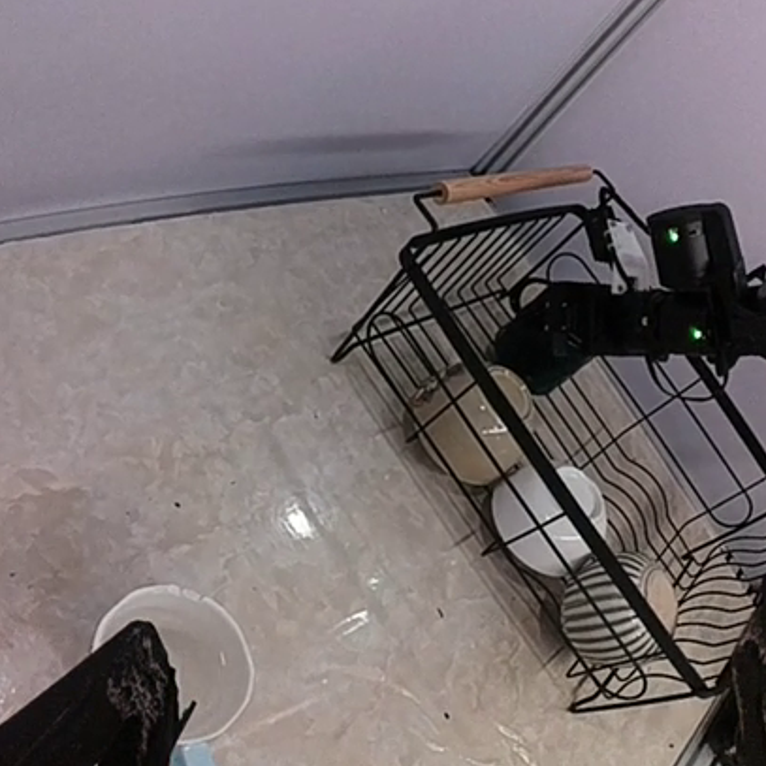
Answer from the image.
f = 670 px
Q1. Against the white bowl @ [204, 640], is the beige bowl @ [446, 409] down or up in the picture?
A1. Up

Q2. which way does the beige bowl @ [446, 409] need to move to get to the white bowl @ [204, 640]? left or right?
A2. Left

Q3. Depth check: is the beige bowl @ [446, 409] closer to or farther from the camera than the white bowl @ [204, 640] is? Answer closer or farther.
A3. Farther

